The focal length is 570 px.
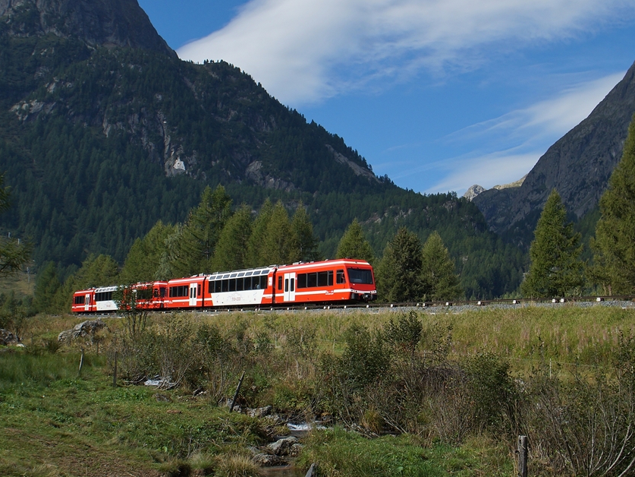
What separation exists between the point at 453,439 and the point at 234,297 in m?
30.8

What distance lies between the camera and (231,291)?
45.5 metres

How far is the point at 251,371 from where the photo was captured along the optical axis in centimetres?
2374

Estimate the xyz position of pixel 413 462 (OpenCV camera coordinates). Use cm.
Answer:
(232, 544, 1398)

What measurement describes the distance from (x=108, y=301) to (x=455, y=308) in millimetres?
40441

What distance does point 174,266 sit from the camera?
71.7m

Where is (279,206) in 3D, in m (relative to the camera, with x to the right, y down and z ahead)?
(-4.66, -3.83, 69.57)

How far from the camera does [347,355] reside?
1930 centimetres

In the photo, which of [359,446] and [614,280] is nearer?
[359,446]

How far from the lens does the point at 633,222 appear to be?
115ft

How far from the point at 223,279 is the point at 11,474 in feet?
123

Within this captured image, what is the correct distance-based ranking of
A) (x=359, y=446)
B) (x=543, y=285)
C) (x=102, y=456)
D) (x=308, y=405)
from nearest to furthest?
(x=102, y=456), (x=359, y=446), (x=308, y=405), (x=543, y=285)

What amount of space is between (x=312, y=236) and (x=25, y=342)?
39.4m

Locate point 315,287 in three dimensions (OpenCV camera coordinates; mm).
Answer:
(-122, 3314, 38583)

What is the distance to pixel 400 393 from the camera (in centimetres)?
1841

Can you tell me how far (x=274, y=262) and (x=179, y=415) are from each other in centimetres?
4454

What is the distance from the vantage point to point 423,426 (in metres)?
17.1

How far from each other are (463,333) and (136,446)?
16.2 metres

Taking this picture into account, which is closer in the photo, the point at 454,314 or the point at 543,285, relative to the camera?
the point at 454,314

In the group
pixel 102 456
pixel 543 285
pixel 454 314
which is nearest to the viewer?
pixel 102 456

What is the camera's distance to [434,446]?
15.6m

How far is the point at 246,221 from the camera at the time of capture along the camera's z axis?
68.3 m
